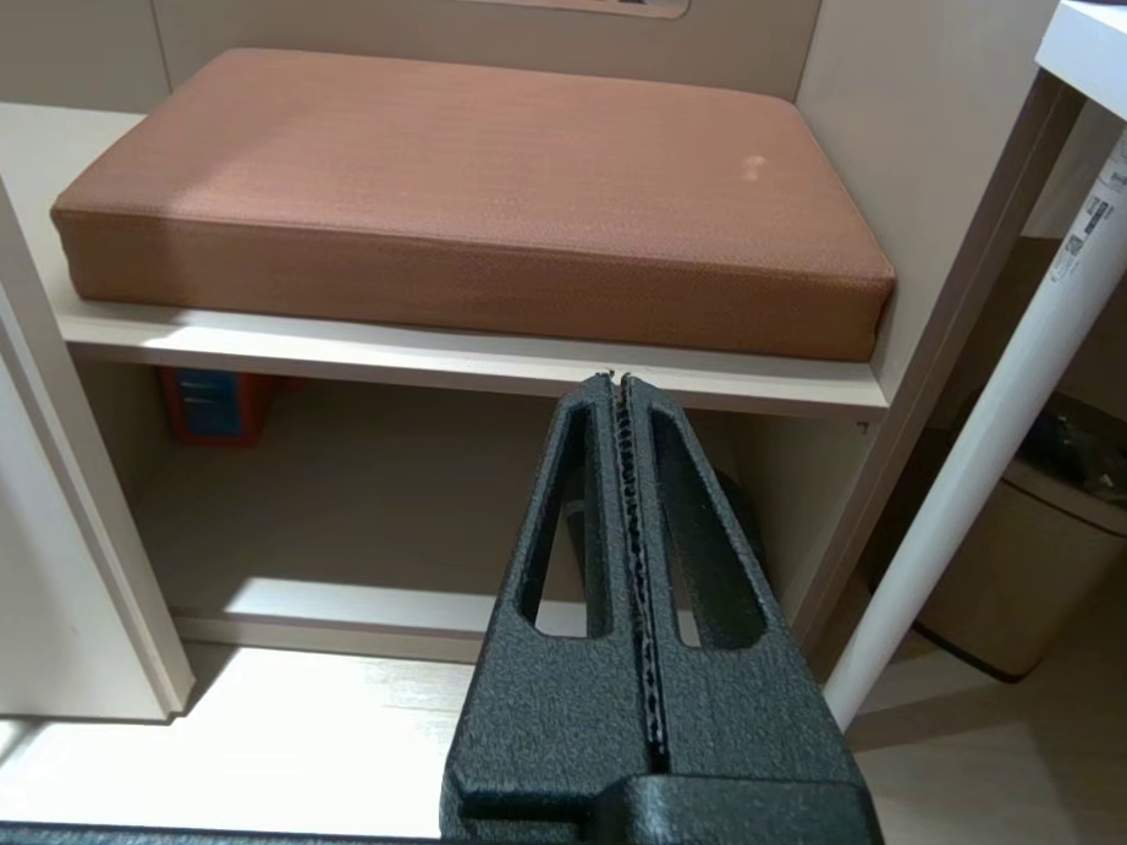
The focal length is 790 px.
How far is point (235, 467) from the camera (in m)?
1.04
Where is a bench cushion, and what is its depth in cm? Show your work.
Position in the image: (474, 182)
Opposite edges: (88, 166), (868, 230)
Span in pixels = sqrt((868 - 88)^2 + (230 - 166)^2) = 783 px
True span ≈ 67.6 cm
Depth = focal length * true span / span in pixels = 790 * 67.6 / 783 = 68.2 cm
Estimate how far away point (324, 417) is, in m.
1.11
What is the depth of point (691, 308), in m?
0.66
